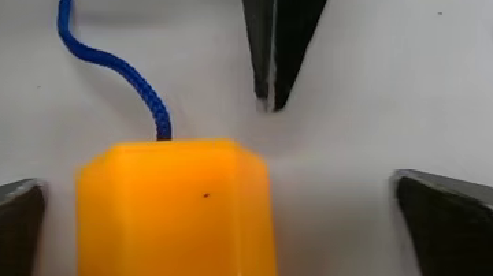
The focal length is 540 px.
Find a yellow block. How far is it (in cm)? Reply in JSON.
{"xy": [175, 245], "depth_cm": 7.7}
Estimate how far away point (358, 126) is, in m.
0.101
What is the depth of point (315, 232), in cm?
9.6
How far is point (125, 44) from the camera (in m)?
0.107
